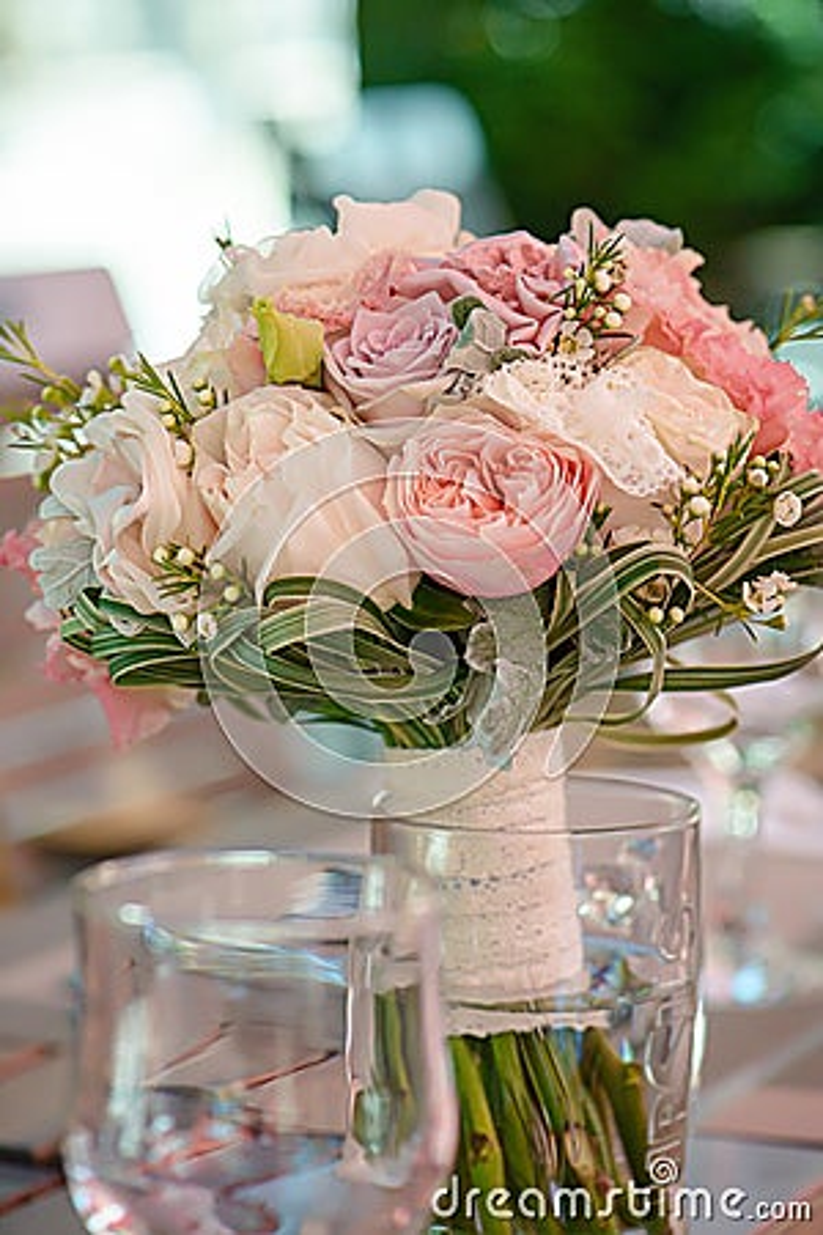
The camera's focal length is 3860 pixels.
Query: How distant is the white rose at (624, 415) from the lace ribbon wrap at (497, 890)?
Result: 15.6 cm.
Query: Let me check the distance from the pastel peony at (336, 256) to the glass rim at (256, 857).
Result: 20.1 cm.
Query: Tell me by how much the point at (783, 1047) is farther from the camera than the white rose at (624, 415).
Result: 39.6 cm.
Query: What's the camera's distance to the pastel peony at (336, 256)?
Result: 120.5 cm.
